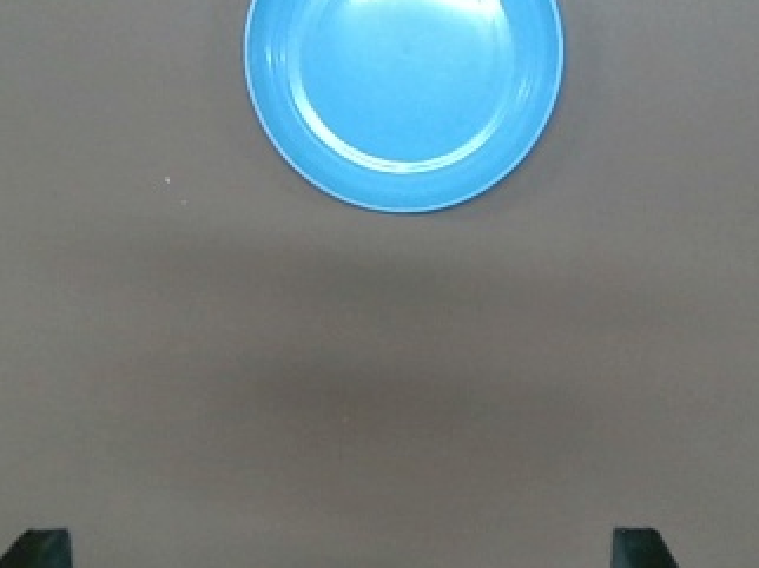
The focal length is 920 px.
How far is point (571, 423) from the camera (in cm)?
61.8
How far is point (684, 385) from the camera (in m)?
0.611
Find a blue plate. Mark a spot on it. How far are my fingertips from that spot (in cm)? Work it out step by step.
Where the fingertips would meet: at (345, 548), depth: about 16.4 cm
Blue plate: at (404, 34), depth: about 57.5 cm
Forward = object depth - fingertip depth = 57.5 - 16.4 = 41.1 cm
Right of the fingertips: about 1.1 cm
Down from the fingertips: about -16.9 cm
Total distance = sqrt(forward^2 + right^2 + down^2) = sqrt(41.1^2 + 1.1^2 + (-16.9)^2) = 44.5 cm
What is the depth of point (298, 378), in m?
0.621
